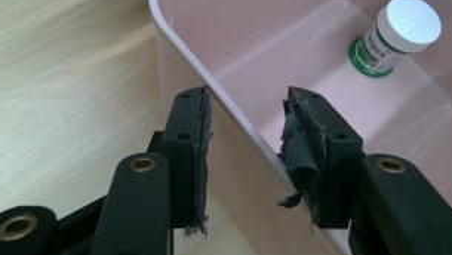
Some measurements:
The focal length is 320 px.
The white cap at pixel (408, 21) has a depth from the camera of twenty-two centimetres.
The width across the white cap at pixel (408, 21) works out to four centimetres.
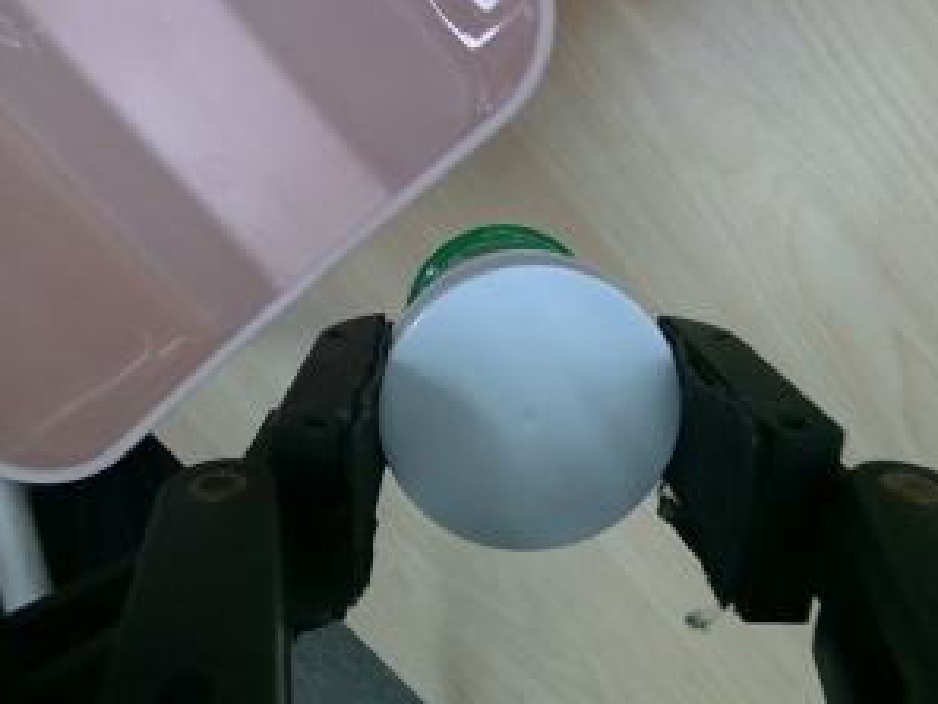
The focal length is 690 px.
The pink box at pixel (115, 131) has a depth from the camera of twenty-five centimetres.
